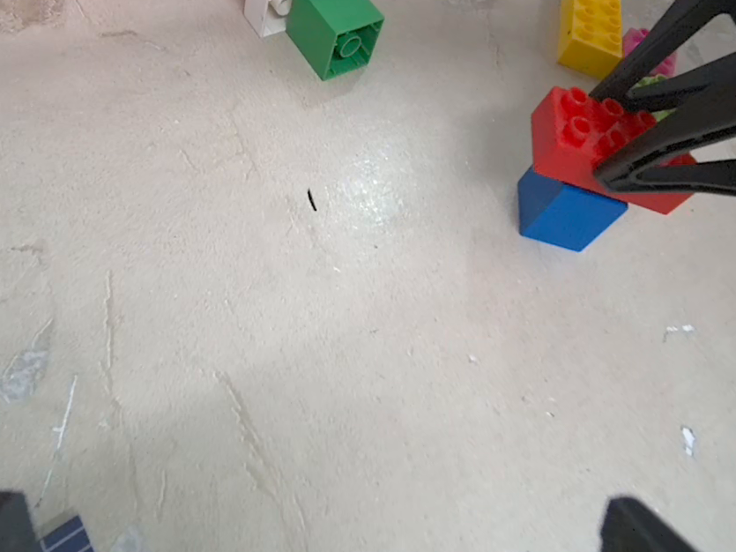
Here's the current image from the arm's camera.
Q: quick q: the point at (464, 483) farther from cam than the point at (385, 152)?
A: Nope
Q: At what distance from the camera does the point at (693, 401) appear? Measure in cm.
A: 27.8cm
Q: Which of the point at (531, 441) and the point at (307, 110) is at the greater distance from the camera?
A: The point at (307, 110)
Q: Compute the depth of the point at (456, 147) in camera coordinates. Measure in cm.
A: 30.5cm
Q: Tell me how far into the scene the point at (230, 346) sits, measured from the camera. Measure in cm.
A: 23.2cm
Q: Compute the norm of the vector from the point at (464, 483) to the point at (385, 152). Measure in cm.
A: 14.4cm
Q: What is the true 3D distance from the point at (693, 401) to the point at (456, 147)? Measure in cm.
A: 15.0cm
